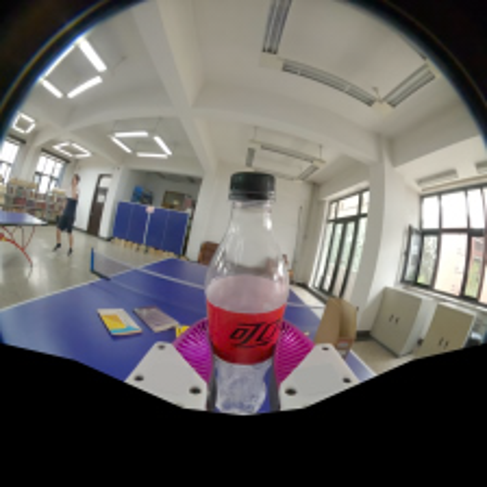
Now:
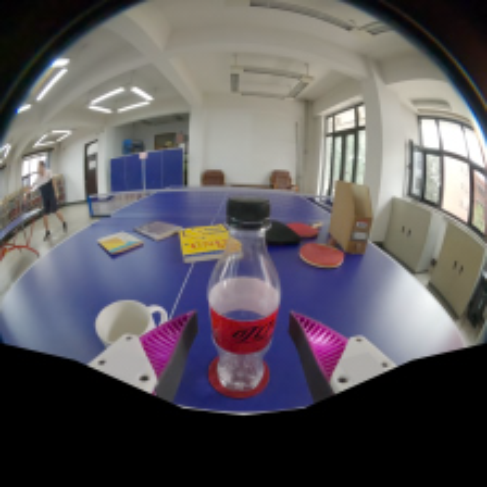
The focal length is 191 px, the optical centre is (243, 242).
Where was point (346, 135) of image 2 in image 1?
[347, 223]
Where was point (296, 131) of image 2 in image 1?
[299, 215]
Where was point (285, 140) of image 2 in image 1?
[288, 223]
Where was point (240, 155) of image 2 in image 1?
[242, 232]
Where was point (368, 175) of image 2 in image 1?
[363, 265]
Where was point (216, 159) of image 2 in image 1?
[218, 232]
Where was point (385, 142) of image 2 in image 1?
[385, 232]
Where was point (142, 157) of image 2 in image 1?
[148, 211]
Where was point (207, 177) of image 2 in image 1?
[207, 248]
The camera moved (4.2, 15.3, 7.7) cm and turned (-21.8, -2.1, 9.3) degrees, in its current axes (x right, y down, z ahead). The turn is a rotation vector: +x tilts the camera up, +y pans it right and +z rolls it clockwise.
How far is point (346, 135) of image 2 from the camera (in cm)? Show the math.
In image 1: (347, 223)
Lens distortion: too large to triangulate
Depth by eye ≈ 374.0 cm
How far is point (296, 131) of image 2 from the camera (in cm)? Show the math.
In image 1: (299, 215)
Lens distortion: too large to triangulate
Depth by eye ≈ 538.7 cm
